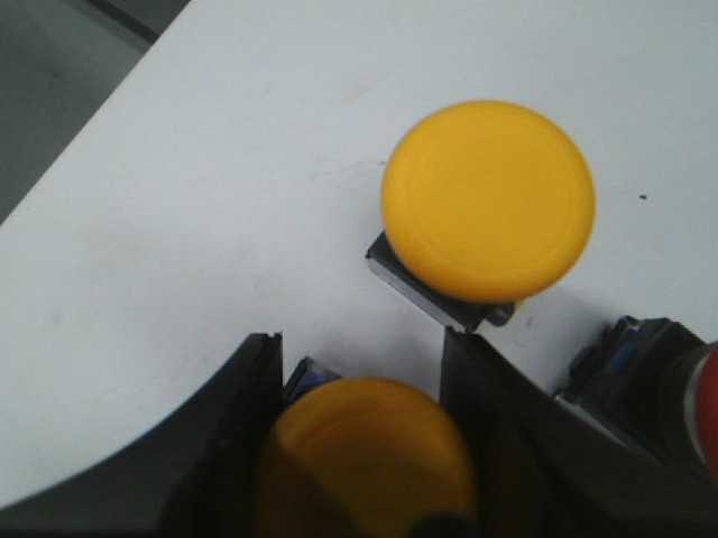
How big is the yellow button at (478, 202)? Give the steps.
Physical span ≈ 3.7 cm
Edges: (381, 202), (594, 202)
Span in the image = 594 - 381 = 213 px
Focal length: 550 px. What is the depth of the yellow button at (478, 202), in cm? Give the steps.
Distance from the camera = focal length · physical span / span in the image = 550 · 3.7 / 213 = 9.6 cm
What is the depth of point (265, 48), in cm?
18.8
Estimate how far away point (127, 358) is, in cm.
16.6
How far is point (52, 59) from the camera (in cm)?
102.7
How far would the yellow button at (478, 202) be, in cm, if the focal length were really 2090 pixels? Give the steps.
Distance from the camera = focal length · physical span / span in the image = 2090 · 3.7 / 213 = 36.3 cm
